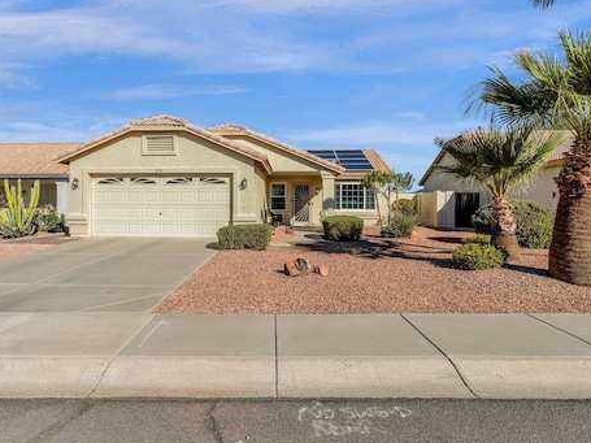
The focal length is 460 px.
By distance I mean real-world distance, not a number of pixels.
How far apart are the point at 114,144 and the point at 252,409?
15.6m

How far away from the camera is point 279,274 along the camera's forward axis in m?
9.72

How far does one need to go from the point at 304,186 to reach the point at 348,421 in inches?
811

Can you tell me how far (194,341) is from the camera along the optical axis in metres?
5.55

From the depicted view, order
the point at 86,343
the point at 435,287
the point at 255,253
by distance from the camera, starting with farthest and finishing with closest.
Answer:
the point at 255,253
the point at 435,287
the point at 86,343

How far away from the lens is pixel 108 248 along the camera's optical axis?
14.0m

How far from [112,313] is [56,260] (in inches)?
242

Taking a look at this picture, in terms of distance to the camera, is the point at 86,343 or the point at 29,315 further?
the point at 29,315

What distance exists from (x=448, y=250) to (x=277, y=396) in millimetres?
10862

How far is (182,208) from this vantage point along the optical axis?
17.4 metres

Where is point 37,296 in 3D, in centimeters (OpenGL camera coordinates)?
(-445, -130, -777)

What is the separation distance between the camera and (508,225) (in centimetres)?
1099

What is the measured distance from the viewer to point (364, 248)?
1401 cm

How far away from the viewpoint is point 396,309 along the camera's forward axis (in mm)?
7208

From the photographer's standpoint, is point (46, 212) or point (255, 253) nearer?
point (255, 253)

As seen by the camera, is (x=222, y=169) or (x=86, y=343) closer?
(x=86, y=343)

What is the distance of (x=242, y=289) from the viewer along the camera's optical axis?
837 centimetres

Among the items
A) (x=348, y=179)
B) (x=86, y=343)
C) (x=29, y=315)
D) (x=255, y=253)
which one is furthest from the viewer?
(x=348, y=179)

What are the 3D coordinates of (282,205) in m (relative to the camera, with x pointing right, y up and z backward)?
(-0.69, 0.81, -23.82)

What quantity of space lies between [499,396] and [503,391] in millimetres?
130

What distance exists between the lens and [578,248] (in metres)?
8.78

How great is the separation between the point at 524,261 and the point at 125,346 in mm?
9393

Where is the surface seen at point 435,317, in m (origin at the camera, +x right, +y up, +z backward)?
(1.98, -1.36, -6.80)
